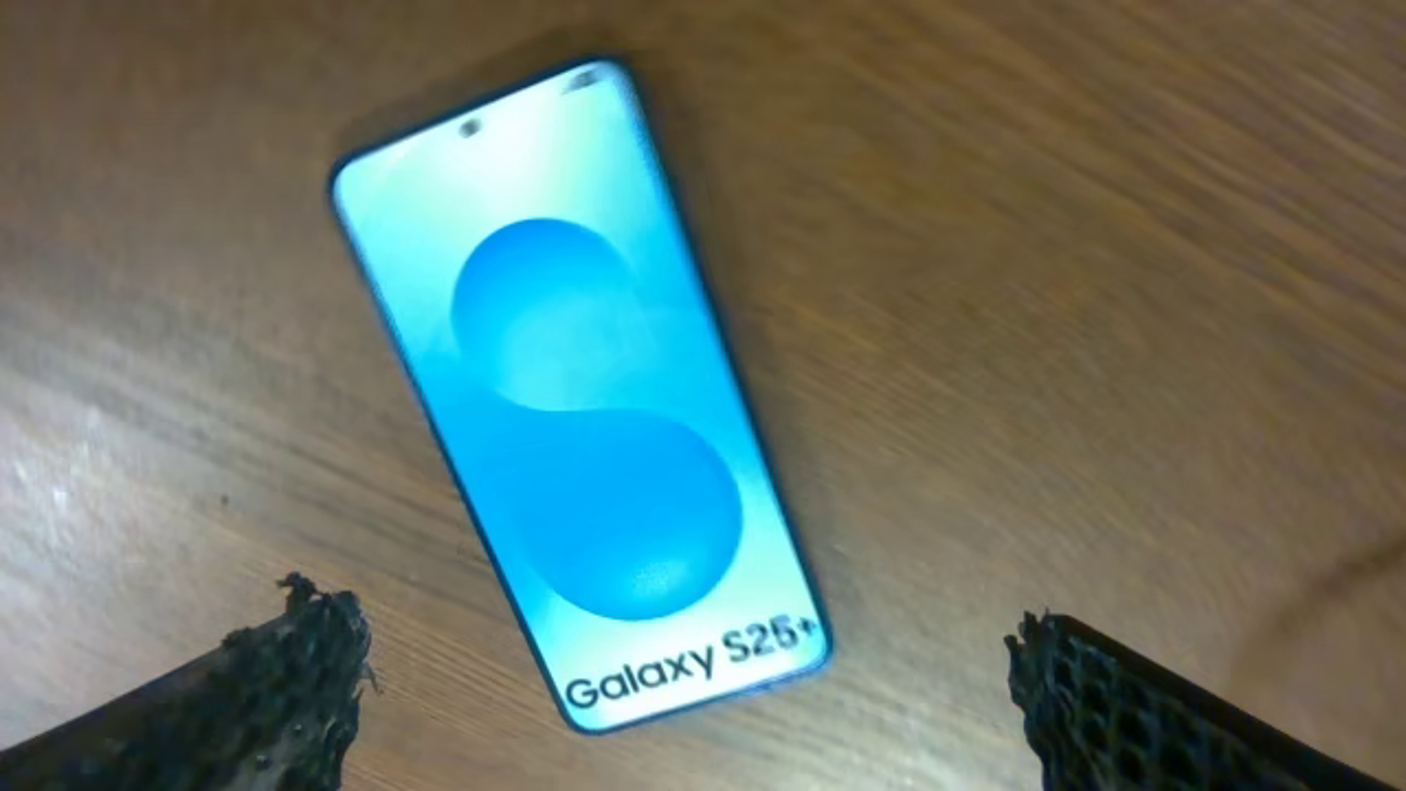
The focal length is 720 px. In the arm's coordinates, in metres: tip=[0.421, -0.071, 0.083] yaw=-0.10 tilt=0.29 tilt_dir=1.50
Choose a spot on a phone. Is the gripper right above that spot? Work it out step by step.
Phone: pixel (506, 209)
Going straight down, the gripper lands at: (703, 482)
Offset right in the picture ≈ -0.046 m
Offset up in the picture ≈ 0.064 m
Picture right, in the arm's axes = (cos(yaw), sin(yaw)) = (cos(-0.10), sin(-0.10)) = (0.995, -0.100)
Picture up, in the arm's axes = (-sin(yaw), cos(yaw)) = (0.100, 0.995)
Move = offset right × picture right + offset up × picture up = -0.046 × (0.995, -0.100) + 0.064 × (0.100, 0.995) = (-0.039, 0.068) m
Goal = tip + move = (0.421, -0.071) + (-0.039, 0.068) = (0.382, -0.003) m
Length of the move = √((-0.039)² + 0.068²) = 0.078 m
Lined up (within 0.02 m)? 0.078 ≥ 0.02, so no
